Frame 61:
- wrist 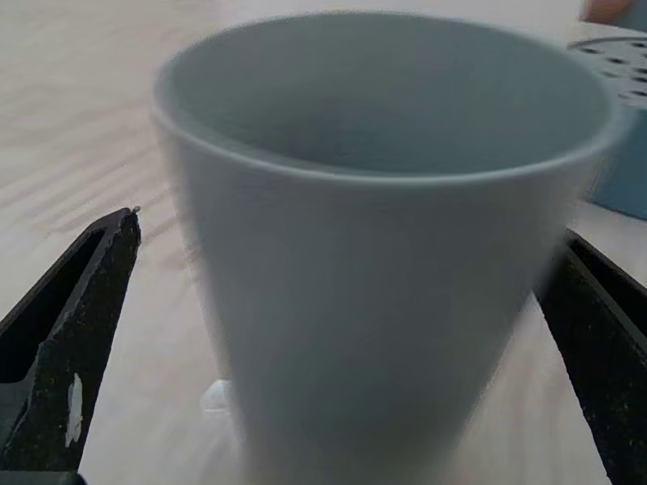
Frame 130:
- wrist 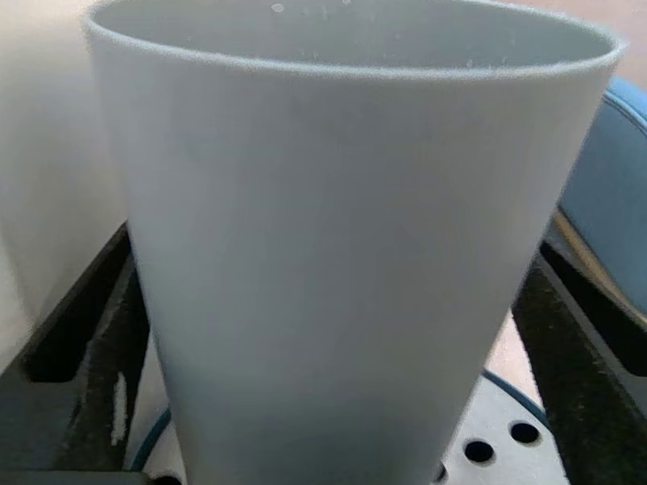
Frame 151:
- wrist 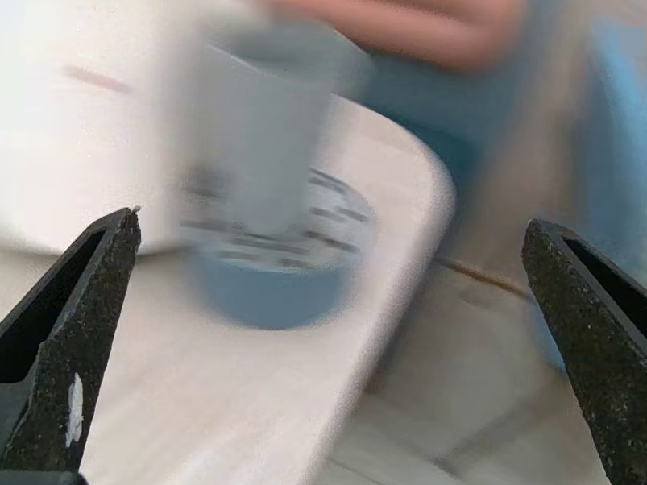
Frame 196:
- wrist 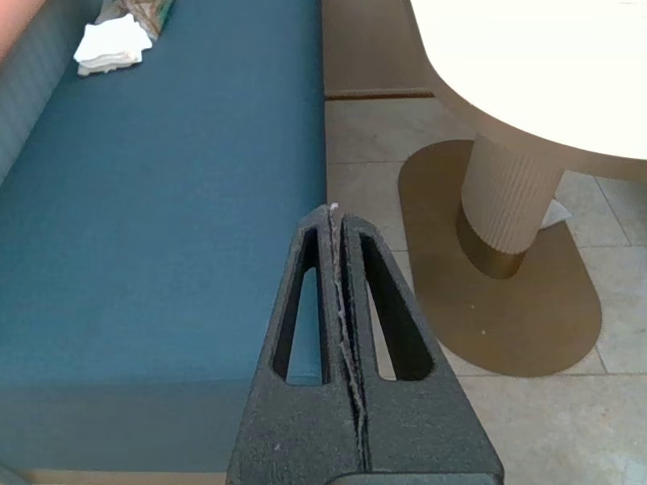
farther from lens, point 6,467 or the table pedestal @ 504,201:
The table pedestal @ 504,201
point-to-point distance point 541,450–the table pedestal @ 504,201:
47.4 cm
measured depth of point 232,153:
80.2 cm
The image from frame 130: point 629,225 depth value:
64.3 cm
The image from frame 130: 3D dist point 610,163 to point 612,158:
1.1 cm
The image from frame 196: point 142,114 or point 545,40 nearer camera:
Point 545,40
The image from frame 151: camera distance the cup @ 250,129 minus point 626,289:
15.8 cm
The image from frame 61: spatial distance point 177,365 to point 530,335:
13.4 cm
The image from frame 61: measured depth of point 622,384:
9.6 cm
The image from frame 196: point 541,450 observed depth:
99.1 cm
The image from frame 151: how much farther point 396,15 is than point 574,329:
100.2 cm
